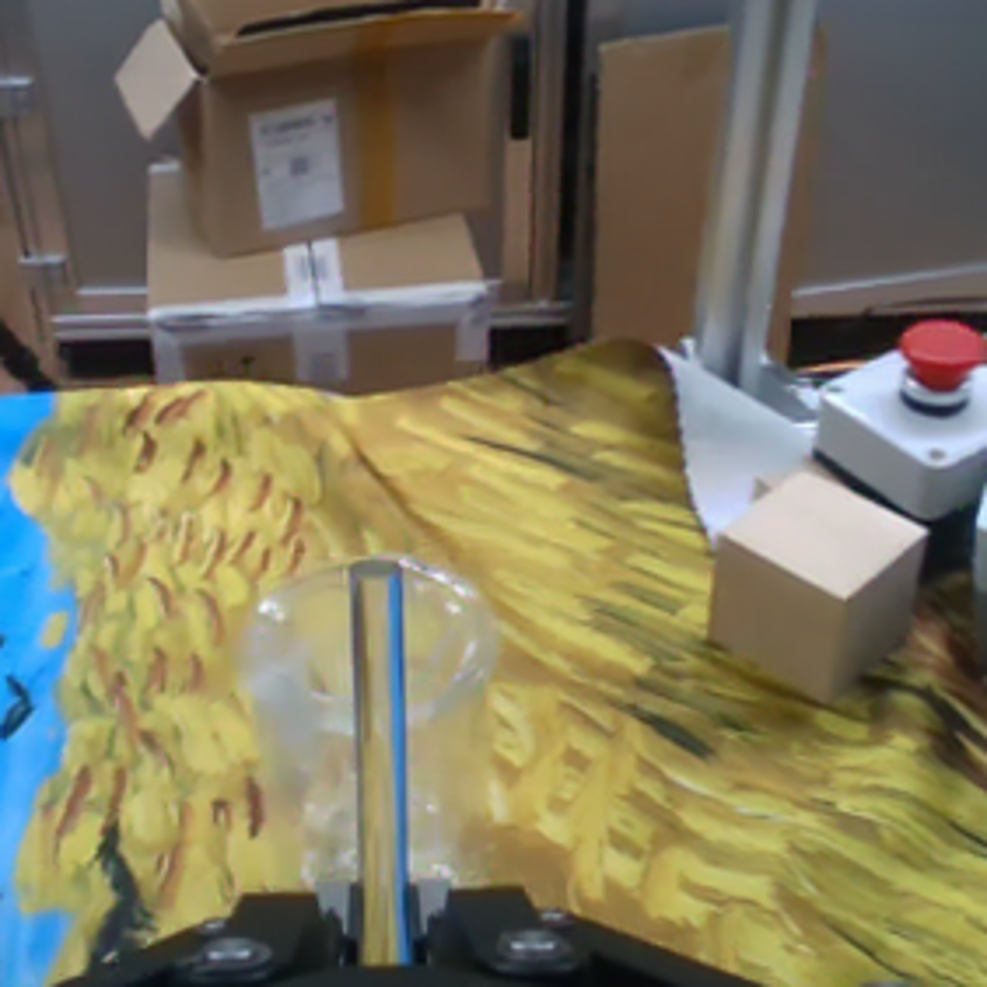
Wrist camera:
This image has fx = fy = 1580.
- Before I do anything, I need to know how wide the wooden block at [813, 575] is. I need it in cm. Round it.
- 8 centimeters
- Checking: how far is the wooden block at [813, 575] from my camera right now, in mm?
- 609 millimeters
